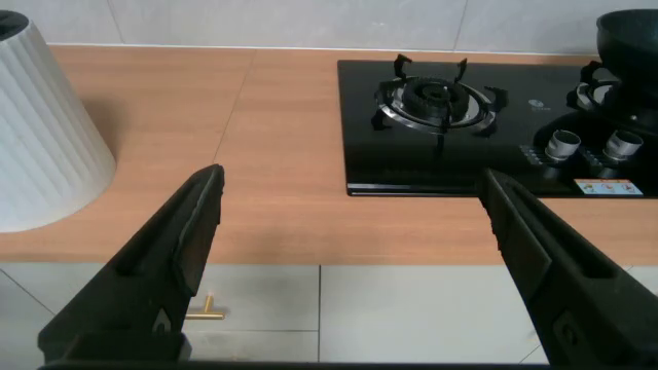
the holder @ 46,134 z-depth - 34.9 cm
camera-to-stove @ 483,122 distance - 54.7 cm
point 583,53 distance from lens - 78.5 cm
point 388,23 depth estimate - 73.7 cm
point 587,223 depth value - 40.3 cm
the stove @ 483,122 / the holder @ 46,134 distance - 59.0 cm
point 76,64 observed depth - 69.9 cm
